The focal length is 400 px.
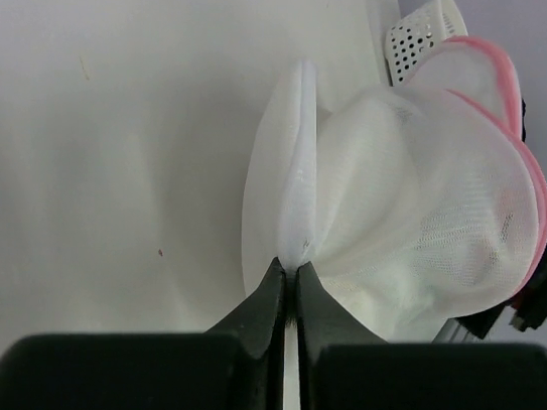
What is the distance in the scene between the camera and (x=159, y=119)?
22.3 cm

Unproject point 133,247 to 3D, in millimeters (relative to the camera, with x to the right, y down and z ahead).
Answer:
(-69, 21, 197)

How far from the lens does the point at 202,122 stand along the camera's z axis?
0.249 metres

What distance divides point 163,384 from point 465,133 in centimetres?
18.7

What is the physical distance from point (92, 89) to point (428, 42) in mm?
439

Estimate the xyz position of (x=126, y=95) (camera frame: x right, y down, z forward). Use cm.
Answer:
(-7.6, -5.7, 20.9)

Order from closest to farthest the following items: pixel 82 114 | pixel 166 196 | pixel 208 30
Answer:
1. pixel 82 114
2. pixel 166 196
3. pixel 208 30

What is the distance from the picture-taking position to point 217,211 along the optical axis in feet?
0.806

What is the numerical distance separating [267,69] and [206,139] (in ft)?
0.331

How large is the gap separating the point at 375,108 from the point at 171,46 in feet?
0.421

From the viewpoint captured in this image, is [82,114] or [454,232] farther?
[82,114]

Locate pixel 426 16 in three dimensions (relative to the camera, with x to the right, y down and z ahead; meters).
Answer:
(0.196, -0.241, 0.498)

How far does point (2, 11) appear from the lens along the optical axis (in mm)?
170

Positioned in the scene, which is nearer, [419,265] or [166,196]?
[419,265]

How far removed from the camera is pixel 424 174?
0.589ft

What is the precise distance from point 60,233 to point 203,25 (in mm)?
167

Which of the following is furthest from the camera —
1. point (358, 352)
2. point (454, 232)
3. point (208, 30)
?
point (208, 30)

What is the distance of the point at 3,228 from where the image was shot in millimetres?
155

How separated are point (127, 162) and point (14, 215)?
5.8 cm

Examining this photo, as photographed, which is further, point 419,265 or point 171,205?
point 171,205

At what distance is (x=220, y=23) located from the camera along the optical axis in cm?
27.9

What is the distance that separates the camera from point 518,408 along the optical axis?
0.097 ft

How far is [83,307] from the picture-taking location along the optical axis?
0.173 metres
